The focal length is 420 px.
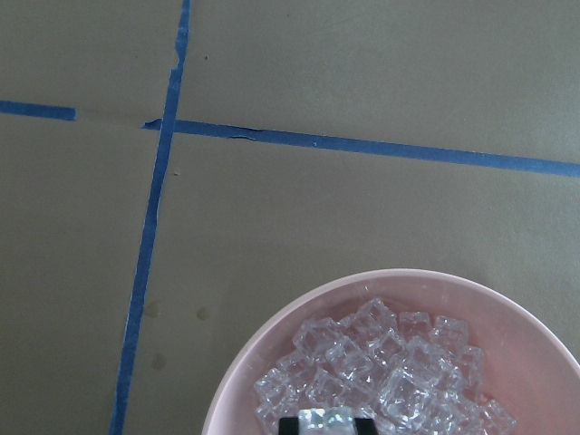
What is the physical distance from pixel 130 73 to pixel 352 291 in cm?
24.1

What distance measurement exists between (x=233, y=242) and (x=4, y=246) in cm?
17.1

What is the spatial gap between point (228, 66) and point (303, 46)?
61mm

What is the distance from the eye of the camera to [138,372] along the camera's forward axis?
0.978 ft

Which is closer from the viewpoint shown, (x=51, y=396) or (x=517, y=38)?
(x=51, y=396)

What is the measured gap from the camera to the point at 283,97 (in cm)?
32.8

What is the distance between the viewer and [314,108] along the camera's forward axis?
32.7 centimetres

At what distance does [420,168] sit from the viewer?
321mm

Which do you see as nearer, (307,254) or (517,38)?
(307,254)

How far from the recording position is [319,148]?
1.058ft

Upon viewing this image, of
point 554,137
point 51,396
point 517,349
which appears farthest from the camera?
point 554,137

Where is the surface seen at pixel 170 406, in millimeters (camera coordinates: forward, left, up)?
(295, 85, -134)

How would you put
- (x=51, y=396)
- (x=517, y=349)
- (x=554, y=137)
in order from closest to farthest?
(x=517, y=349), (x=51, y=396), (x=554, y=137)

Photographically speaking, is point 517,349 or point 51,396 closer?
point 517,349

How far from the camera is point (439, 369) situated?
0.845ft

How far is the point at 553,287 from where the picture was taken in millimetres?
309

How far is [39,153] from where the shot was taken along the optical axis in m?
0.32

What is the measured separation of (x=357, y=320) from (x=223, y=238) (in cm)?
11.5

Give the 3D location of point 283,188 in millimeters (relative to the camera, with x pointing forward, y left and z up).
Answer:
(318, 6, 21)

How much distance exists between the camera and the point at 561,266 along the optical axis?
312mm

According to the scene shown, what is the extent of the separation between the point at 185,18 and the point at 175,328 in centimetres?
24.3

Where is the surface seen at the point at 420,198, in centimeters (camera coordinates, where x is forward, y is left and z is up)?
(31.8, -9.8, 1.4)
